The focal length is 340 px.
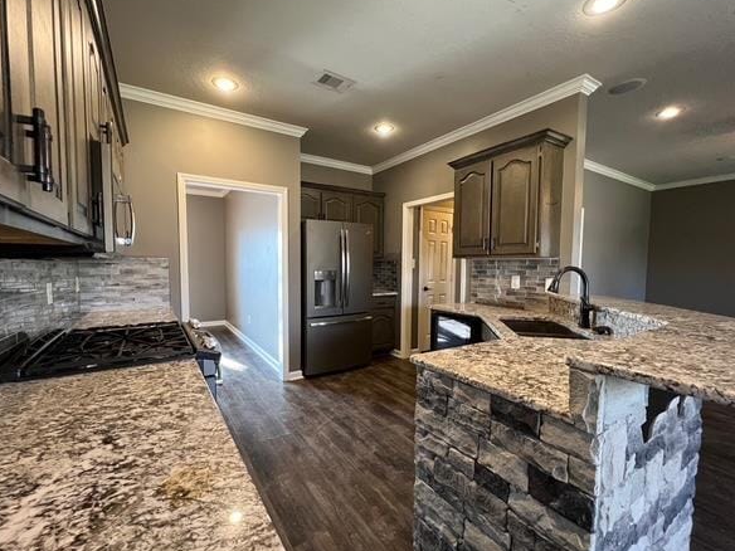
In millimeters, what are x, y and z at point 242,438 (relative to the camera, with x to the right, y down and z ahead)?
(-944, 1226, 2454)

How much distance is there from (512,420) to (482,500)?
1.11ft

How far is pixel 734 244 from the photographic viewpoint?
17.1 ft

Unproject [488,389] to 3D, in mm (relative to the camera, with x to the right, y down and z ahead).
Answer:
(381, 362, 1072)

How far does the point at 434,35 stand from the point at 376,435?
9.04 feet

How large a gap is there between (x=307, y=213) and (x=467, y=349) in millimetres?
3090

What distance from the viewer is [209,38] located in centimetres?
213

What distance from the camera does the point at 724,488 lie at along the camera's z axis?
2097 millimetres

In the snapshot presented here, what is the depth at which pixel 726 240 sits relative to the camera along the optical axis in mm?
5263

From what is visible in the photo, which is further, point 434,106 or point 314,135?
point 314,135

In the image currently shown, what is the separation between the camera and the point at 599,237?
518cm

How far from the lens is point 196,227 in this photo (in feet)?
20.3

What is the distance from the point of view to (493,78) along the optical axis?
103 inches

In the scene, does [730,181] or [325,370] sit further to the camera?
[730,181]

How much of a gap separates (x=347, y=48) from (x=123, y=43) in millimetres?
1435

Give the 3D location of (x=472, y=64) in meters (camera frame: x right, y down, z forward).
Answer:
(0.74, -1.49, 2.45)

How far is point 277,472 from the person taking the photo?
2.07m

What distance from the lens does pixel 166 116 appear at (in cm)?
284

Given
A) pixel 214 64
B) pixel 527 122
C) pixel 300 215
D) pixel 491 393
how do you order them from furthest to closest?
pixel 300 215 > pixel 527 122 > pixel 214 64 > pixel 491 393

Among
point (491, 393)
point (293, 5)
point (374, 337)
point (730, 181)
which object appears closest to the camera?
point (491, 393)

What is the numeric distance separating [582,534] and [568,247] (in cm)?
225

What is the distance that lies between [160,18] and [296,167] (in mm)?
1703

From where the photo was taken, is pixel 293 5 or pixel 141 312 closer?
pixel 293 5
